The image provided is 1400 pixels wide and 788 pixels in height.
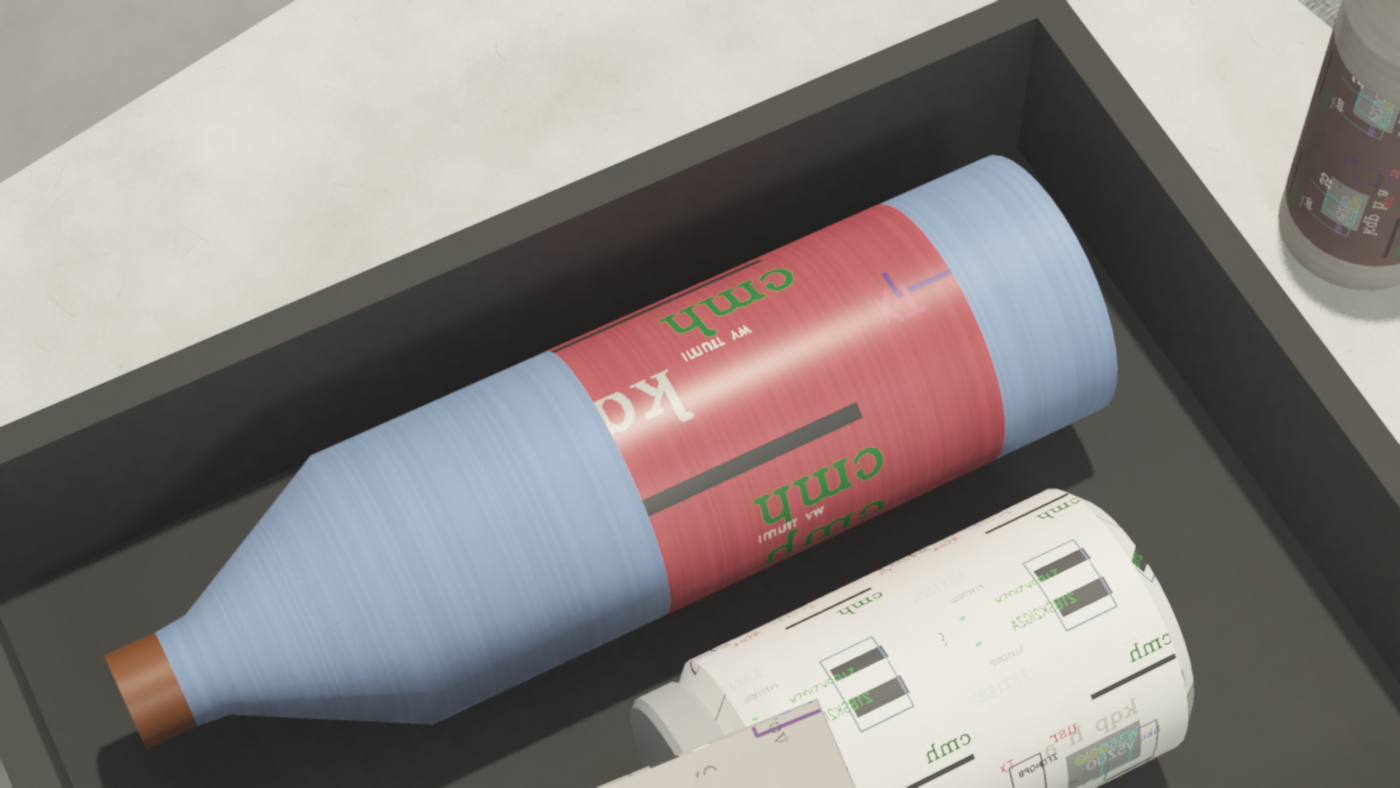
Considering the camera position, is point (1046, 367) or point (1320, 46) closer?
point (1046, 367)

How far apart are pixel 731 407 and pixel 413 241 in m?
0.183

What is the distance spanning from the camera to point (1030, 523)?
0.783 meters

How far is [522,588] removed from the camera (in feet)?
2.558

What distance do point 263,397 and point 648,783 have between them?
0.219m

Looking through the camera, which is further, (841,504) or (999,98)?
(999,98)

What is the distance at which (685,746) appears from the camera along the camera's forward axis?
746mm

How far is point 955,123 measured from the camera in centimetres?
91.1

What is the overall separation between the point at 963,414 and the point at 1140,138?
113mm

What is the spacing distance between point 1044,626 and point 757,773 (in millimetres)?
109

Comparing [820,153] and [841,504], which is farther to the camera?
[820,153]

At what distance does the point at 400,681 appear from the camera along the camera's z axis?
78.0 cm

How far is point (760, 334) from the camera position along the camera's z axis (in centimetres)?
80.4

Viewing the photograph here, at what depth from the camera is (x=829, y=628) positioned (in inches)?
30.12

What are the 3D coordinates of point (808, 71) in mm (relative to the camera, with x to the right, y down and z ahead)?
(39, -115, 966)

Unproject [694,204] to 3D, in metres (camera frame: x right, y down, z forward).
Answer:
(-0.002, -0.061, 0.873)

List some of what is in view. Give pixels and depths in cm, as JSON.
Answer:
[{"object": "bottle", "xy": [645, 465], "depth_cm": 78.7}]

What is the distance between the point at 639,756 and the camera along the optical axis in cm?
83.0
